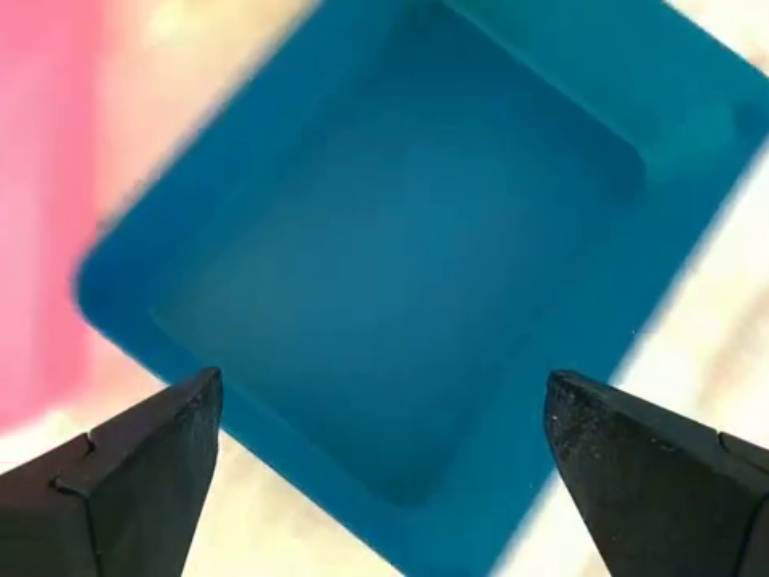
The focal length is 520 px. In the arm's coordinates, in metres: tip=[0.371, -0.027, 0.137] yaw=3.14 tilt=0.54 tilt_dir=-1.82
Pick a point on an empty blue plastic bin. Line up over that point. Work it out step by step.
Empty blue plastic bin: pixel (423, 241)
Where the gripper would land: (310, 386)
Gap right in the image ≈ 0.057 m
Gap up in the image ≈ 0.073 m
Image right, in the arm's axes = (cos(yaw), sin(yaw)) = (cos(3.14), sin(3.14)) = (-1.000, 0.002)
Image up, in the arm's axes = (-sin(yaw), cos(yaw)) = (-0.002, -1.000)
Move = gap right × image right + gap up × image up = 0.057 × (-1.000, 0.002) + 0.073 × (-0.002, -1.000) = (-0.057, -0.073) m
Goal = tip + move = (0.371, -0.027) + (-0.057, -0.073) = (0.314, -0.100) m
Length of the move = √((-0.057)² + (-0.073)²) = 0.093 m
Lined up already (within 0.02 m)? 0.093 ≥ 0.02, so no
